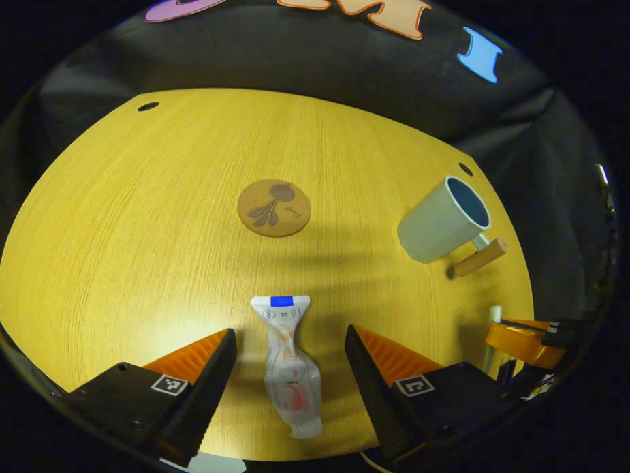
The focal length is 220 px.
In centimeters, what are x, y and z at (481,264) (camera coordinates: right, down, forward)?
(19.3, 3.3, 19.4)

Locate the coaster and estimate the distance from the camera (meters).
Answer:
(274, 208), 0.236 meters

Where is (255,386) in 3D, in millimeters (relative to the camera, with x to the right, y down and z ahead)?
(-47, 142, 137)

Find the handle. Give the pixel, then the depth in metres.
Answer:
[478,257], 0.197 metres

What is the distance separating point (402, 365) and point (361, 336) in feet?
0.141

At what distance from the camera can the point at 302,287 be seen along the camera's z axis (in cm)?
19.9

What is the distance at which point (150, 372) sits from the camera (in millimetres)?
59

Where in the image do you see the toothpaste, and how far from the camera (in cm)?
(289,364), 13.7 cm

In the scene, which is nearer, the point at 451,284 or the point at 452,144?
the point at 451,284

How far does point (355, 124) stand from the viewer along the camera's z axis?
0.418 meters

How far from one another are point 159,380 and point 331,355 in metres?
0.150

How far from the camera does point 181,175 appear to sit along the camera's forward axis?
9.20 inches

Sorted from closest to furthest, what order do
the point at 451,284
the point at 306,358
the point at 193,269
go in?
the point at 306,358
the point at 193,269
the point at 451,284

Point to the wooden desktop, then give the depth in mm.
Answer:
[131, 266], 159 mm

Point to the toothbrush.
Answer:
(496, 314)

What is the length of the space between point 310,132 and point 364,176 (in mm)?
140

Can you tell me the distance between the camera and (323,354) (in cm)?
16.9

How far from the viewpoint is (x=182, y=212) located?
0.682ft

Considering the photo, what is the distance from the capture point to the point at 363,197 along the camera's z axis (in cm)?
29.1

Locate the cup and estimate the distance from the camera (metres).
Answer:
[444,218], 0.189 metres

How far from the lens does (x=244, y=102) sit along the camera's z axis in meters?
0.375

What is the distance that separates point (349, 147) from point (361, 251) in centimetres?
23.0

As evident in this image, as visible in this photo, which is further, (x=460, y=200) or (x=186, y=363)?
(x=460, y=200)
